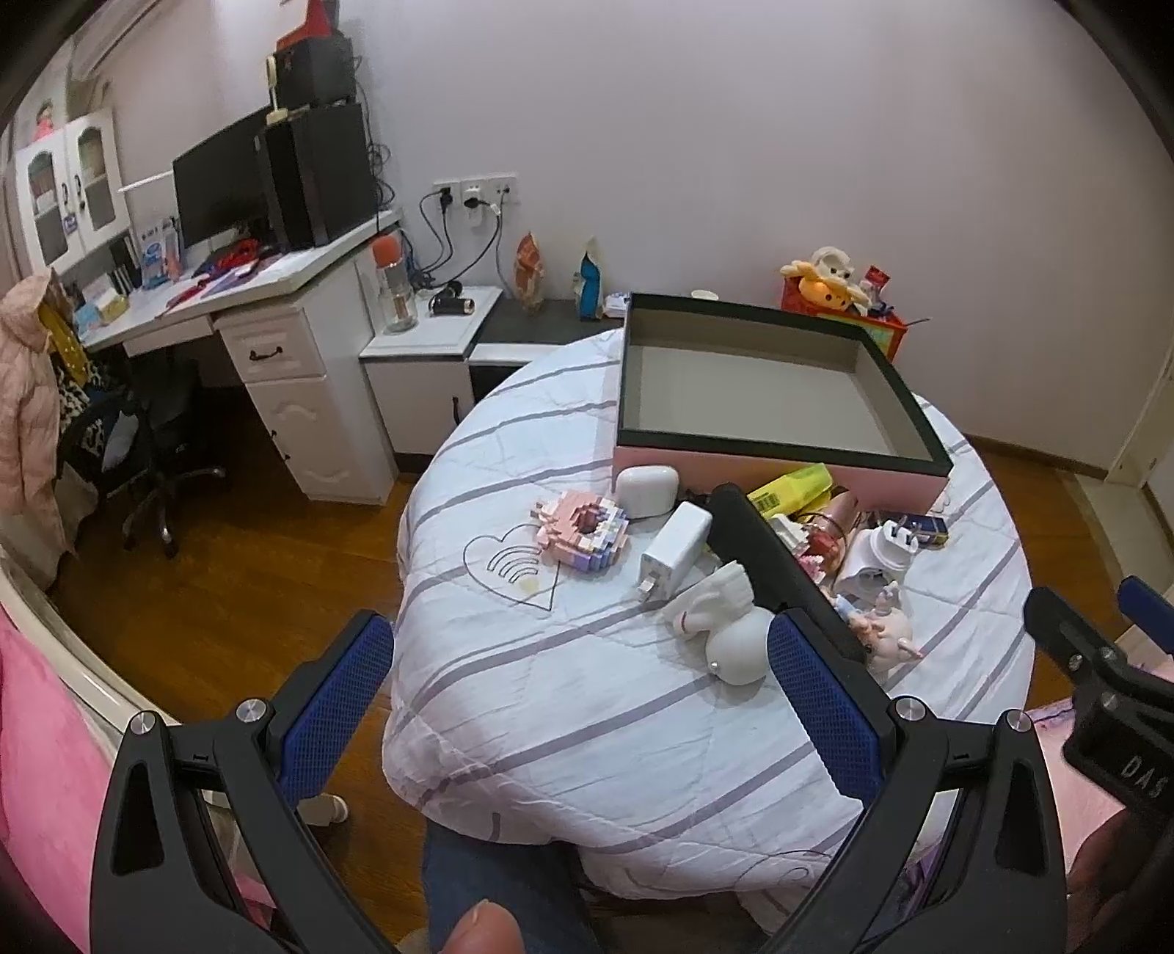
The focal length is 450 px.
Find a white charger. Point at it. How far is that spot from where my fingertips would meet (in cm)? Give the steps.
Where the fingertips would meet: pixel (576, 600), depth ≈ 13.1 cm
White charger: pixel (679, 544), depth ≈ 26.2 cm
Forward = object depth − fingertip depth = 26.2 − 13.1 = 13.1 cm
Right of the fingertips ≈ 6.1 cm
Down from the fingertips ≈ 0.2 cm
Distance = √(forward² + right² + down²) = √(13.1² + 6.1² + 0.2²) = 14.5 cm
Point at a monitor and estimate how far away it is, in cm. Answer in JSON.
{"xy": [238, 200], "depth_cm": 88.4}
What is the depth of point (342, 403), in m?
1.006
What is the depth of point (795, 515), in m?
0.288
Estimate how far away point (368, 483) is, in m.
1.198
